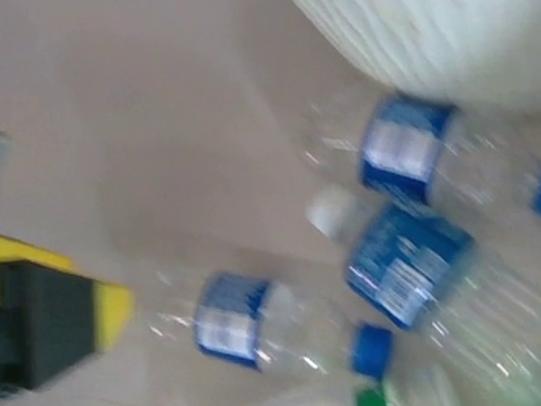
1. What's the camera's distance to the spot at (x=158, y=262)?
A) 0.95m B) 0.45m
B) 0.45m
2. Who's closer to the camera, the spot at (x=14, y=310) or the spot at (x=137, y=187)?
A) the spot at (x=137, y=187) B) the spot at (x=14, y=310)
B) the spot at (x=14, y=310)
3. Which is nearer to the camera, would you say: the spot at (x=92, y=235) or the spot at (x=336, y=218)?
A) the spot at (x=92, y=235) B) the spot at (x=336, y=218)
B) the spot at (x=336, y=218)
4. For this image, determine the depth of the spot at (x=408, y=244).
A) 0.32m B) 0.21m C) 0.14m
A) 0.32m
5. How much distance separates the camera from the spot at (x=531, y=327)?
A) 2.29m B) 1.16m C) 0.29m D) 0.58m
C) 0.29m
